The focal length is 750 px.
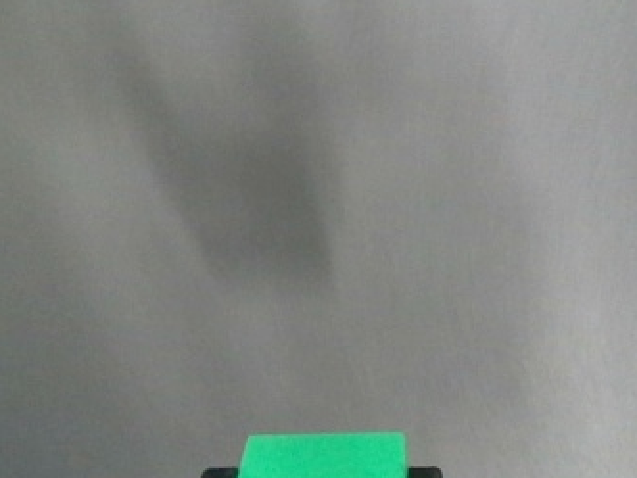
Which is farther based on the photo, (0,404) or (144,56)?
(0,404)

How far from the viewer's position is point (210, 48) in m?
0.207

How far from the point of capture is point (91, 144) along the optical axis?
22.1cm

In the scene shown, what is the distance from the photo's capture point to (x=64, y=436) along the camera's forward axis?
0.851 feet

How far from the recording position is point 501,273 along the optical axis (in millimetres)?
217

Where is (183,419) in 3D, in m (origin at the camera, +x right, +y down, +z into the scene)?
(-0.045, 0.060, 0.251)

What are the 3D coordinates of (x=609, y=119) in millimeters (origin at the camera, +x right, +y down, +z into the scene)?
(79, -32, 198)

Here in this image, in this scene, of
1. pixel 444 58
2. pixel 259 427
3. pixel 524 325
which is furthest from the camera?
pixel 259 427

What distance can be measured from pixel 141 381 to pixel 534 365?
127mm

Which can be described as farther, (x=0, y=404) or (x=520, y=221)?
(x=0, y=404)

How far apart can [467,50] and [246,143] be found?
0.066 meters

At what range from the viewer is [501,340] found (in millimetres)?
225

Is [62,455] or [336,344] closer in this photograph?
[336,344]

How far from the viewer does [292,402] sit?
24.2 cm

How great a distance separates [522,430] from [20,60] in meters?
0.188

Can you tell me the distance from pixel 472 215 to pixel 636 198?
0.046 meters

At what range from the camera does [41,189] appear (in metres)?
0.229

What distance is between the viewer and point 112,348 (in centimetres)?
24.4

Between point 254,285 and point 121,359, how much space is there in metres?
0.053

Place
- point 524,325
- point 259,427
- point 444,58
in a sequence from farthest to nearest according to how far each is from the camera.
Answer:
point 259,427 → point 524,325 → point 444,58

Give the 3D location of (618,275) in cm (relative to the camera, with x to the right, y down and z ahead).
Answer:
(8.8, 1.1, 21.2)

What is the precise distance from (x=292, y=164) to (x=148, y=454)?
11.6 cm

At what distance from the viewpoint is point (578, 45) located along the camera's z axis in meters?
0.193
